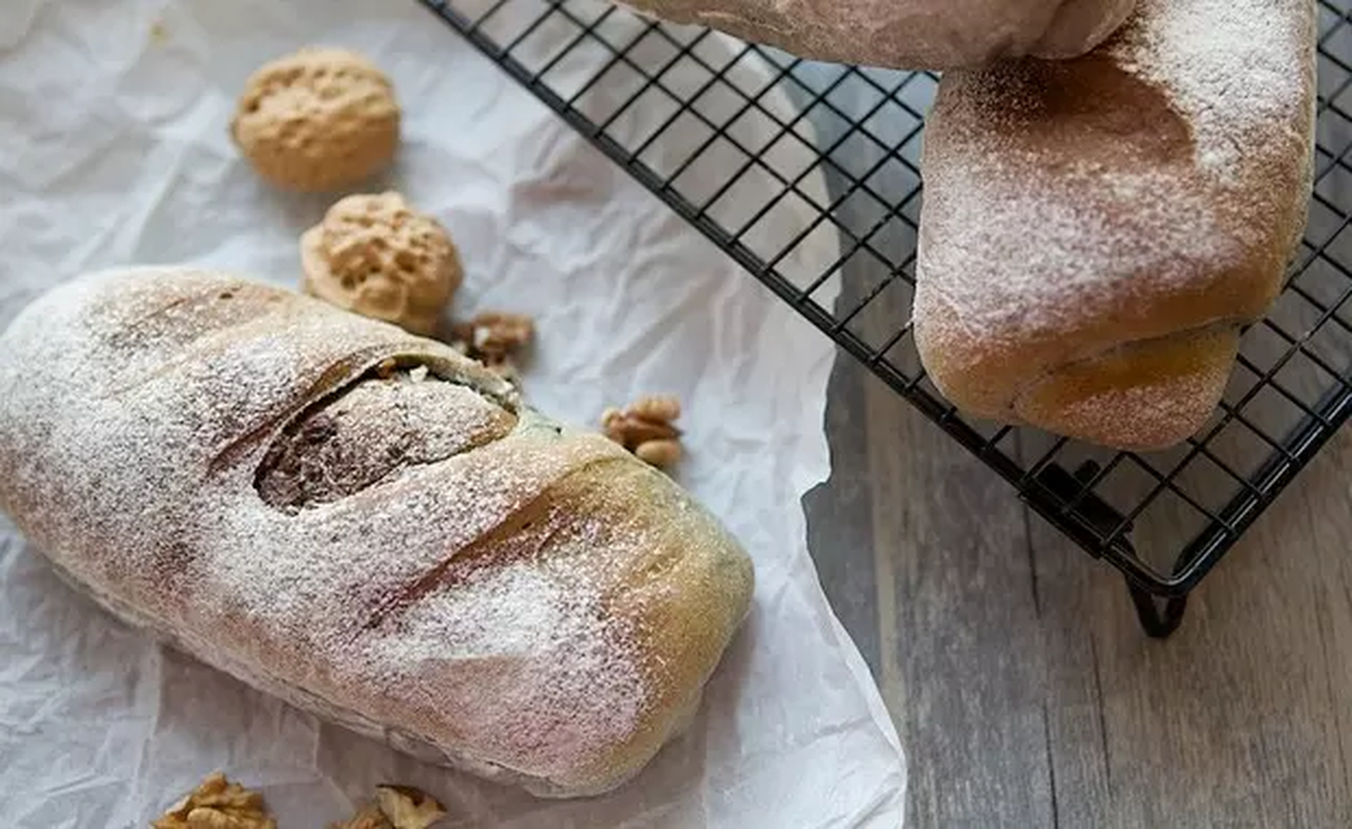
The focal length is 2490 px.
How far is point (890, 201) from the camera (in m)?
0.605
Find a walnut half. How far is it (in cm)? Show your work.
Pixel: (493, 341)
Edge pixels: (452, 337), (528, 343)
Size in the image = √((528 - 452)² + (343 - 337)²) = 76 px
Physical size ≈ 1.8 cm
Distance = focal length · physical size / size in the image = 2490 · 1.8 / 76 = 59.0 cm
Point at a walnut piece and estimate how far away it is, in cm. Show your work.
Pixel: (317, 121)
Edge pixels: (232, 127), (397, 112)
Size in the image = √((397 - 232)² + (127 - 112)²) = 166 px
Physical size ≈ 4.1 cm
Distance = focal length · physical size / size in the image = 2490 · 4.1 / 166 = 61.5 cm
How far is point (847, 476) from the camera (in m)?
0.584
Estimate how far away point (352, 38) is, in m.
0.639
